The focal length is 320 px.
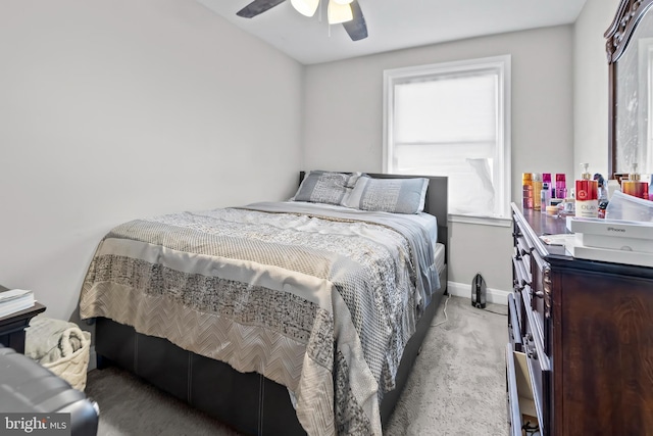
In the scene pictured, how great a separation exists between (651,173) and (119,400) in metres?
2.64

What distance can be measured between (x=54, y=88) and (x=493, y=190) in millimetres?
3402

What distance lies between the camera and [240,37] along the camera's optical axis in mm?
3047

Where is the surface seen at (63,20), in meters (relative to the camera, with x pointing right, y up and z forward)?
(-1.50, 1.12, 1.85)

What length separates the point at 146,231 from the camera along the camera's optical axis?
1828mm

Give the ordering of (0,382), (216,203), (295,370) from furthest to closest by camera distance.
(216,203) > (295,370) > (0,382)

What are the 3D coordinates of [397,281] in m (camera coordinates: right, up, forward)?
(0.35, -0.31, 1.61)

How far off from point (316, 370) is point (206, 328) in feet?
1.98

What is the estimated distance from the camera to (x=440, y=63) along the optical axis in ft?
10.6

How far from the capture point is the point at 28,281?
1.76m

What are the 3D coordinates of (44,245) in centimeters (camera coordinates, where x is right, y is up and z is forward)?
(-158, -15, 182)

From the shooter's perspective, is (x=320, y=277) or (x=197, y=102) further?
(x=197, y=102)

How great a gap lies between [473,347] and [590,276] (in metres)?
1.74

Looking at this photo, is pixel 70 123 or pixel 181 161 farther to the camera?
pixel 181 161

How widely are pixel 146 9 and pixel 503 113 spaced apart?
3.02 m

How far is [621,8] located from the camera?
1629mm

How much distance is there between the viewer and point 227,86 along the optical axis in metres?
2.95

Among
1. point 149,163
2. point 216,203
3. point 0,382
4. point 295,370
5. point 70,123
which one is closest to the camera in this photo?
point 0,382

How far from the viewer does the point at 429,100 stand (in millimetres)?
3332

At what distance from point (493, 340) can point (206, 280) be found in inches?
82.1

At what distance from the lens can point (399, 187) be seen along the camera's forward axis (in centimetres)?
304

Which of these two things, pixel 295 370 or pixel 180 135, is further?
pixel 180 135

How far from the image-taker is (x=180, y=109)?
2.55m
